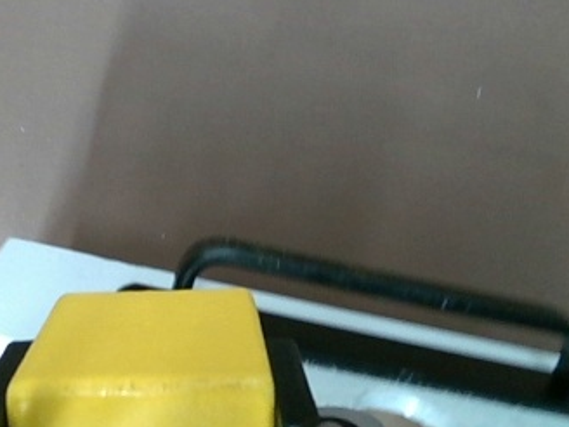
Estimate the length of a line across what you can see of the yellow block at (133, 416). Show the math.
Actual size ≈ 4.9 cm
Opposite edges: (7, 419), (273, 413)
Size in pixels = sqrt((273 - 7)^2 + (419 - 413)^2) = 266 px
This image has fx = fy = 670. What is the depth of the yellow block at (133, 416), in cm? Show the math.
Distance = focal length * actual size / size in pixels = 670 * 4.9 / 266 = 12.3 cm
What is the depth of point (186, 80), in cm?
39.5
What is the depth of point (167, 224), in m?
0.41
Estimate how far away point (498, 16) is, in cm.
38.2
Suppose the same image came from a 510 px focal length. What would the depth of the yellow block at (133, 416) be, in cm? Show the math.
Distance = focal length * actual size / size in pixels = 510 * 4.9 / 266 = 9.4 cm
